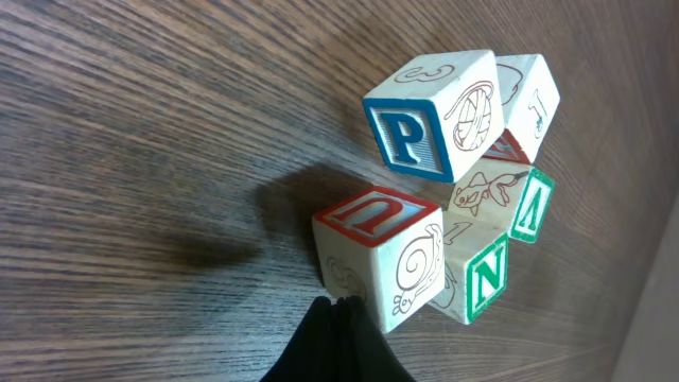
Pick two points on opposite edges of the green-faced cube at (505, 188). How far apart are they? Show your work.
Actual size ≈ 2.6 cm
Edge pixels: (491, 224), (516, 163)
Size in pixels = √((516 - 491)² + (224 - 163)²) = 66 px
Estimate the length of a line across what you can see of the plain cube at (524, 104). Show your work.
Actual size ≈ 3.9 cm
Edge pixels: (518, 161), (531, 54)
Size in pixels = √((531 - 518)² + (161 - 54)²) = 108 px
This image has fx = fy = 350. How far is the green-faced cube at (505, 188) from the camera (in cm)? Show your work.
Distance from the camera = focal length · actual size / size in pixels = 350 · 2.6 / 66 = 13.8 cm
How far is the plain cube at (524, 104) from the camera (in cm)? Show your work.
Distance from the camera = focal length · actual size / size in pixels = 350 · 3.9 / 108 = 12.6 cm
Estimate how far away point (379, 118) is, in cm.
11.2
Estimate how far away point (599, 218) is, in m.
0.319
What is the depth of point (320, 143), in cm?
10.6
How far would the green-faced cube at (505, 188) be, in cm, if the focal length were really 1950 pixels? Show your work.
Distance from the camera = focal length · actual size / size in pixels = 1950 · 2.6 / 66 = 76.8 cm
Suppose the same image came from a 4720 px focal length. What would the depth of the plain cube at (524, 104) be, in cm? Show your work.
Distance from the camera = focal length · actual size / size in pixels = 4720 · 3.9 / 108 = 170.4 cm
